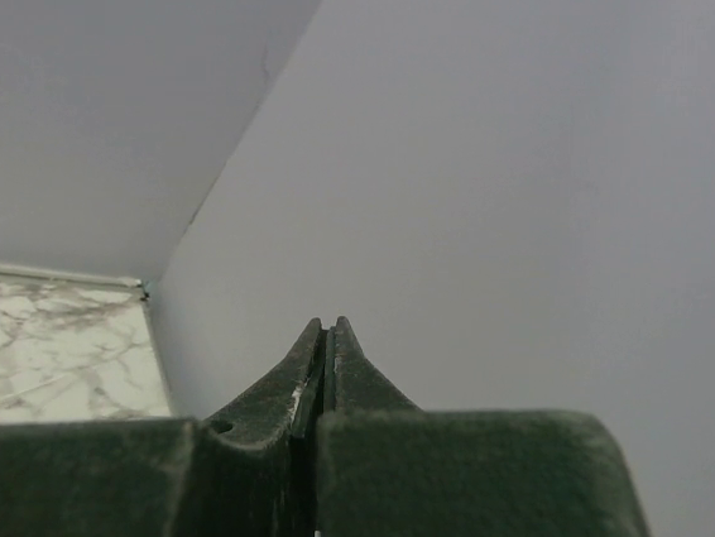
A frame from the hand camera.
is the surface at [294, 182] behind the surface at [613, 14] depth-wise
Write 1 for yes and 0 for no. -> 1
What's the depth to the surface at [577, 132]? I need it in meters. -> 0.37
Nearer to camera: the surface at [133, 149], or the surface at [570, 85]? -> surface at [570, 85]
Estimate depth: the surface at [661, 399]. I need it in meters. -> 0.31
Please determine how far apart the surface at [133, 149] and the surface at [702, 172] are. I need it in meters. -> 0.61
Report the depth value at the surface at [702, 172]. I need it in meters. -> 0.31
